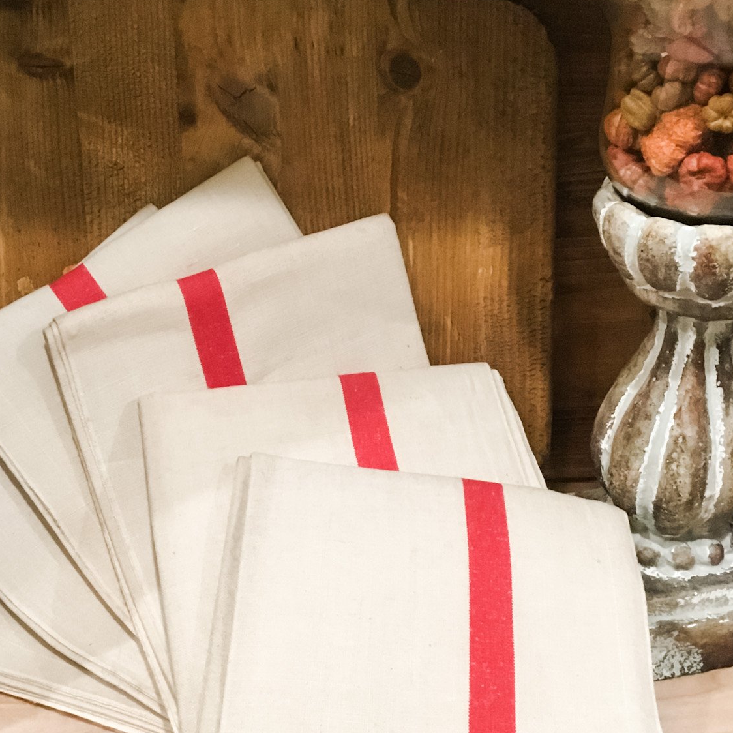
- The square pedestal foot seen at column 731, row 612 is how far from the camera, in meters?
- About 0.955 m.
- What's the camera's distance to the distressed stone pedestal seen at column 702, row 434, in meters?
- The distressed stone pedestal seen at column 702, row 434 sits about 0.930 m away.
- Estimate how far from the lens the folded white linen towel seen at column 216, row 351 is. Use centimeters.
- The depth is 94.4 cm.
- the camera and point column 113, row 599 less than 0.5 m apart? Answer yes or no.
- no
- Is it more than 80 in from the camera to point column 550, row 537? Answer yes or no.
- no
